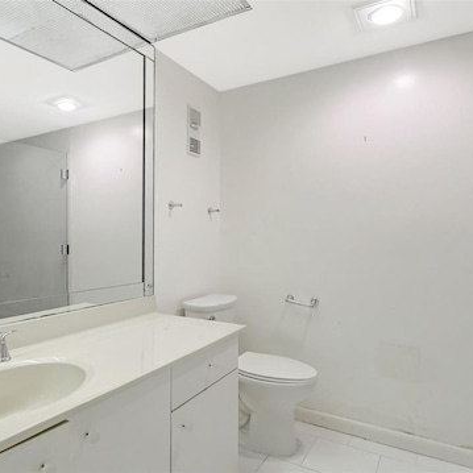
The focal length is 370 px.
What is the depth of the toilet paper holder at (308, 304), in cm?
236.9
